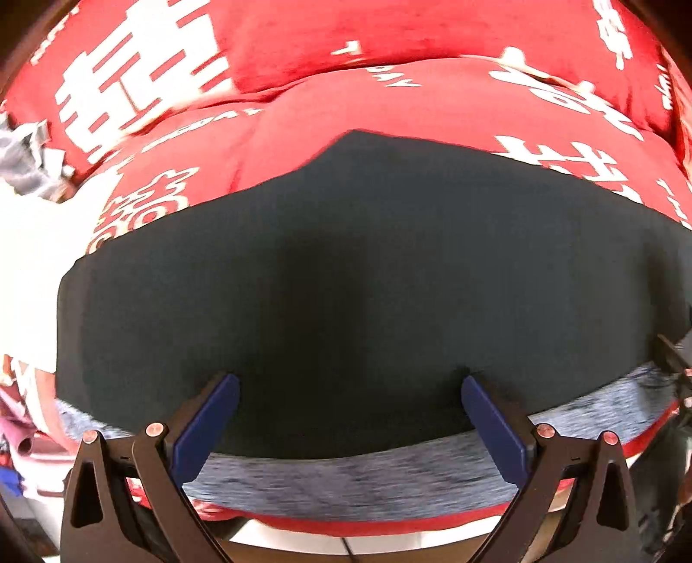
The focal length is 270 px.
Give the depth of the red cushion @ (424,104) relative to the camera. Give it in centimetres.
Estimated at 20.6 cm.
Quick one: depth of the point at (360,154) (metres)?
Roughly 0.139 m from the viewpoint.
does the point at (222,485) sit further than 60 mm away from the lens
yes
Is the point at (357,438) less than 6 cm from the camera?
no
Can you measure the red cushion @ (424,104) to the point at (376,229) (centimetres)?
Best guess: 18.2 cm.
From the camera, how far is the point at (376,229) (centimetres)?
About 12.8 cm from the camera.
